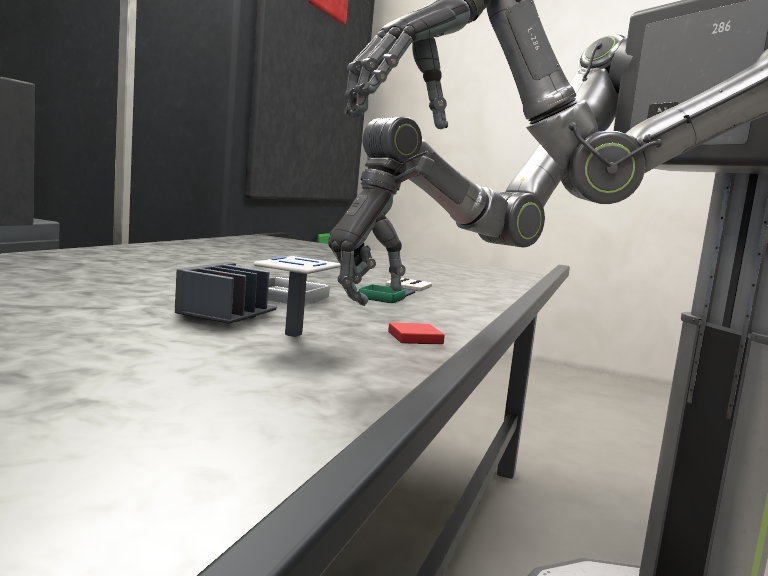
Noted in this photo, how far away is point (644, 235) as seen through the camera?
14.041 ft

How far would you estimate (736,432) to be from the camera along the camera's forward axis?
1.25 metres

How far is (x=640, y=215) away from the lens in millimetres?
4274

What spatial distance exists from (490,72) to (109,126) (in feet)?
8.35

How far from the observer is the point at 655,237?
4257mm

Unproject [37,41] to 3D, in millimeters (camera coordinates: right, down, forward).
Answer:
(-1903, -1354, 3530)

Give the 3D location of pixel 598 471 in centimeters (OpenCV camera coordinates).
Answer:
(93.9, 80.4, 281.4)

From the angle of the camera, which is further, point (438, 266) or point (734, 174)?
point (438, 266)

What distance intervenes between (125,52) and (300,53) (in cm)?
113.4

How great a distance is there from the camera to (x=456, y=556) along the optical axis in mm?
2053

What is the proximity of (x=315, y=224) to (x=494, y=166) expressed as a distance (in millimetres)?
1364

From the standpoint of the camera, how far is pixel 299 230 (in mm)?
4006

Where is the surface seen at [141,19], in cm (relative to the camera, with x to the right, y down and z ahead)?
(-123.7, -137.0, 327.8)

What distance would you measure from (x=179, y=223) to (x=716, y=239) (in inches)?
106.06

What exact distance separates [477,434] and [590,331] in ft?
5.69

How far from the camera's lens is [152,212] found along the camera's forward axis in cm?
339.5

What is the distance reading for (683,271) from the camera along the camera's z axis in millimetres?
4222

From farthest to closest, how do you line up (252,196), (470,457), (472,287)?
1. (252,196)
2. (470,457)
3. (472,287)

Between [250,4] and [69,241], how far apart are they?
65.03 inches

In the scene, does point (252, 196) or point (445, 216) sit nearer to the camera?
point (252, 196)

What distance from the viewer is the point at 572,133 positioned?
0.91 metres

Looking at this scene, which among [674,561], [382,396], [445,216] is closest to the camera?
[382,396]

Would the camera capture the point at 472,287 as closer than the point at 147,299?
No
